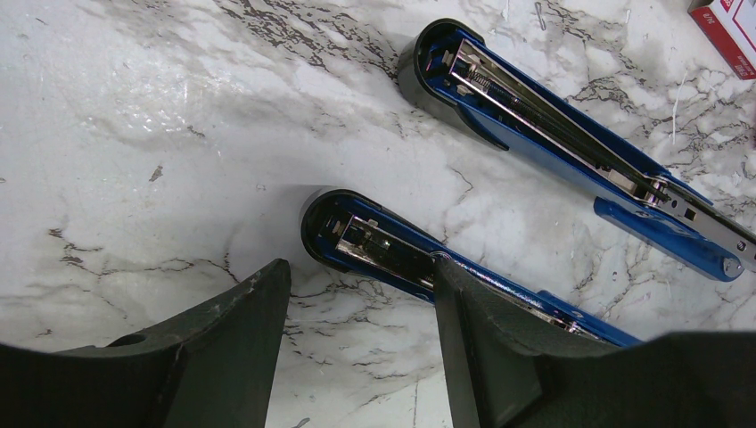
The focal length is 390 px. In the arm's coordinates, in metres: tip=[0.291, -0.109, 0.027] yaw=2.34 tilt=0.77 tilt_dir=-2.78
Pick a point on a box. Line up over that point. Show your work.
Box: at (728, 27)
Spot straight below the gripper: (362, 267)
Error right in the picture ≈ 0.209 m
Error up in the picture ≈ 0.109 m
Picture right, in the arm's axes = (cos(yaw), sin(yaw)) = (cos(2.34), sin(2.34)) = (-0.696, 0.718)
Picture up, in the arm's axes = (-sin(yaw), cos(yaw)) = (-0.718, -0.696)
Move = error right * picture right + error up * picture up = 0.209 * (-0.696, 0.718) + 0.109 * (-0.718, -0.696) = (-0.224, 0.074) m
Goal = tip + move = (0.291, -0.109) + (-0.224, 0.074) = (0.067, -0.035) m
Distance to move = sqrt((-0.224)^2 + 0.074^2) = 0.236 m
Lined up before moving (within 0.02 m)? 0.236 >= 0.02, so no
